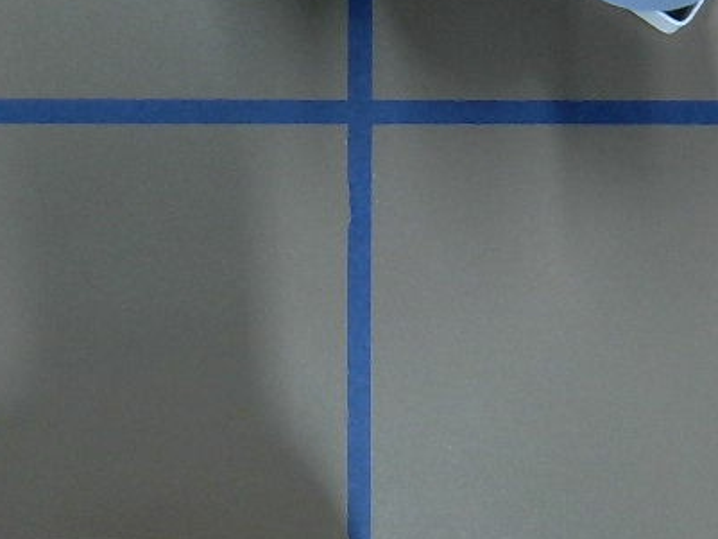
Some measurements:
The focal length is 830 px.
### What distance separates pixel (x=210, y=95) from the camera? Reply in plain English.
Close to 35.2cm.

### Depth estimate for pixel (x=435, y=518), please. Reply in plain English.
Around 35.7cm.

### Estimate the distance from the camera to pixel (x=391, y=138). Reply in plain English.
It's 34.9cm away.

### Could you estimate how far pixel (x=99, y=521) is from the camera? Reply in plain English.
Around 36.4cm.

